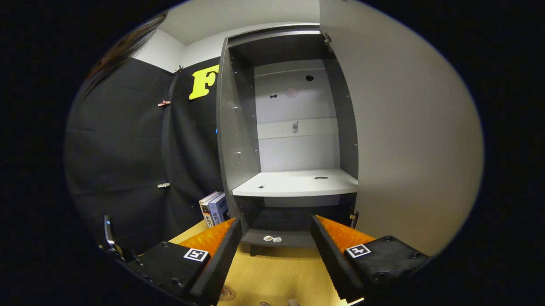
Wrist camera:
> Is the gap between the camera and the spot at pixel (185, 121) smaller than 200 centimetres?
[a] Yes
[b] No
[a]
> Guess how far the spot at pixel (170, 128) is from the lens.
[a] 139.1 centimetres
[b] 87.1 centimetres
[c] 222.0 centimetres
[b]
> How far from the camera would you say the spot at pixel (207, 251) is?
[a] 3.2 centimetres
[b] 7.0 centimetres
[b]
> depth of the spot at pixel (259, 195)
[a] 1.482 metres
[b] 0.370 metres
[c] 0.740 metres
[b]
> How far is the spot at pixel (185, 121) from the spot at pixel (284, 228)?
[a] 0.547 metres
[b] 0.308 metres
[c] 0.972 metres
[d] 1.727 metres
[c]
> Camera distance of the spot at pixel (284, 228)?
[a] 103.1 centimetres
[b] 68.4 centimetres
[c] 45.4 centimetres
[c]
